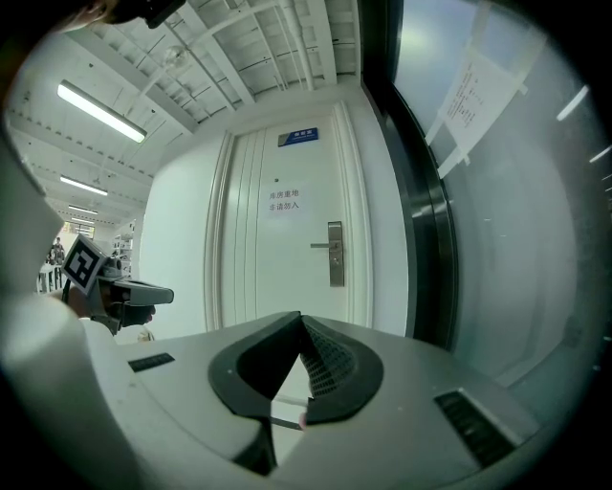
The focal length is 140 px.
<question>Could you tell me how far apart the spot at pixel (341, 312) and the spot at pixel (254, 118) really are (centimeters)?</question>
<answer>161.3 centimeters</answer>
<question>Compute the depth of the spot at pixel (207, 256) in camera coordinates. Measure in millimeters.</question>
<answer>871 millimeters</answer>
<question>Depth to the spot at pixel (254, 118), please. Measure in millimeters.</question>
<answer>994 millimeters</answer>
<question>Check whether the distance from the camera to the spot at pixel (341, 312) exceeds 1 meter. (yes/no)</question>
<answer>no</answer>
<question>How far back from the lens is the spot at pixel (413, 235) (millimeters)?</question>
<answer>580 millimeters</answer>
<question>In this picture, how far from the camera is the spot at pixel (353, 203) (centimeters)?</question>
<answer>70.8 centimeters</answer>
